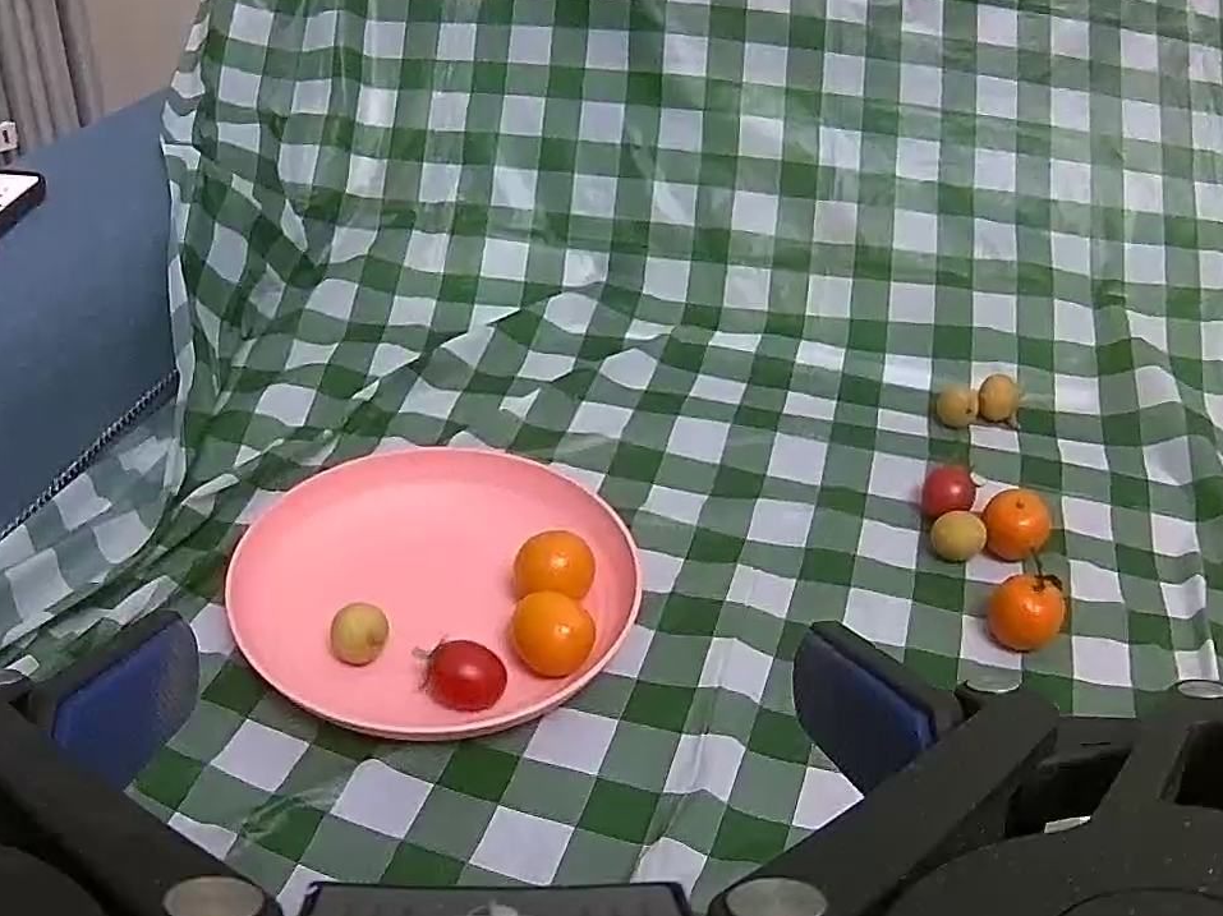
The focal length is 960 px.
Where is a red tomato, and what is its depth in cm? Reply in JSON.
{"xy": [467, 673], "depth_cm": 39.1}
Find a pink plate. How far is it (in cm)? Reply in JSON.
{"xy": [381, 543], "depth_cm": 49.1}
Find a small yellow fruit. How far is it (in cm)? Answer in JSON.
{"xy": [358, 633], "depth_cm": 42.0}
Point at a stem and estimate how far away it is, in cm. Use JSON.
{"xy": [1051, 583], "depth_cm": 40.3}
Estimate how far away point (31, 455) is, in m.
0.473
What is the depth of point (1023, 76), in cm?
61.6
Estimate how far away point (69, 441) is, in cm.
50.4
